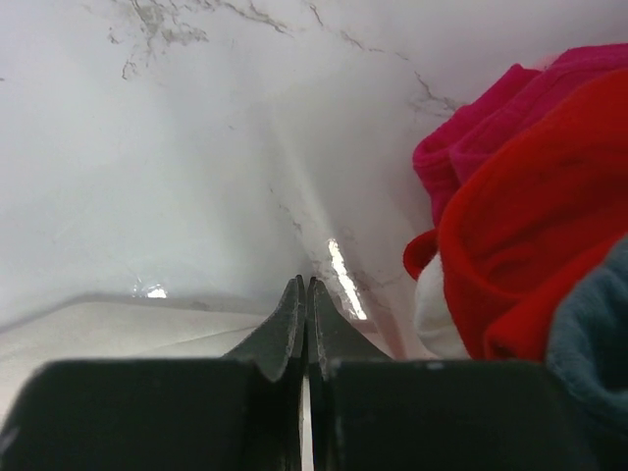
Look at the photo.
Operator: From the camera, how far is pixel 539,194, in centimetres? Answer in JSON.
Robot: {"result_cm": 7.8}
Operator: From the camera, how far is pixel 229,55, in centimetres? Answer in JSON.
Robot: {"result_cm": 13.9}
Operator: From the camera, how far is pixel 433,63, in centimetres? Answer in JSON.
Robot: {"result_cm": 14.7}
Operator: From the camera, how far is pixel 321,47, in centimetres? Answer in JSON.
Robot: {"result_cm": 14.2}
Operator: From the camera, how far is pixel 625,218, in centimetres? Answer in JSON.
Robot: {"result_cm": 7.4}
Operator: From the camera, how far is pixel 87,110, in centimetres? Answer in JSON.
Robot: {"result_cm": 13.7}
